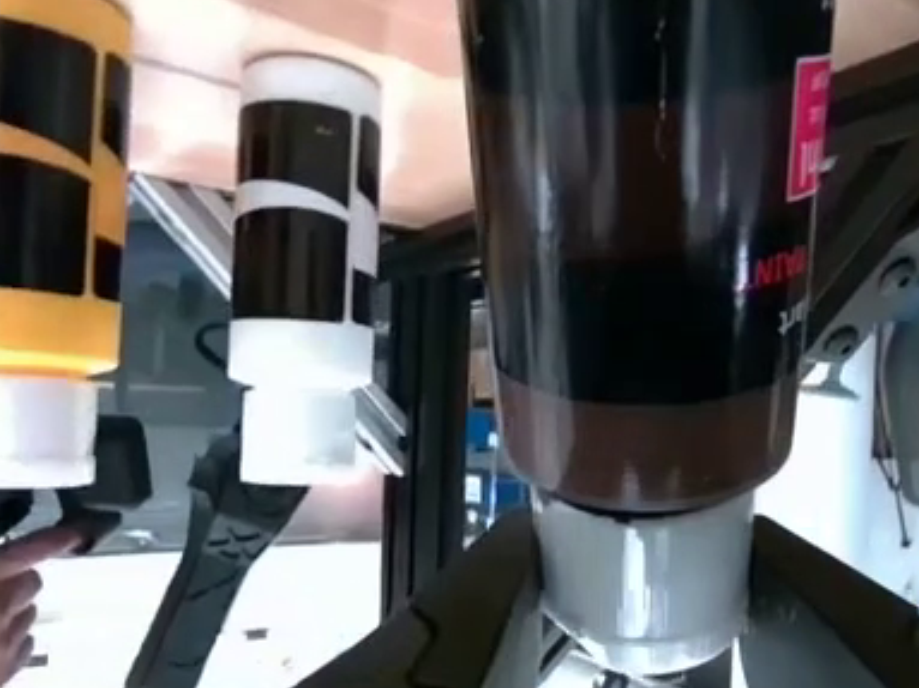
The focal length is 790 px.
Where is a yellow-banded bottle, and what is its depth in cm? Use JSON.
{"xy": [58, 192], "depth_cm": 14.8}
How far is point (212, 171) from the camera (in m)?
0.27
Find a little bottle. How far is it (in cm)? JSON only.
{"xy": [641, 288], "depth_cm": 7.4}
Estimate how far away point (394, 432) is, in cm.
32.8
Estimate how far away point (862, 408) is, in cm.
384.7
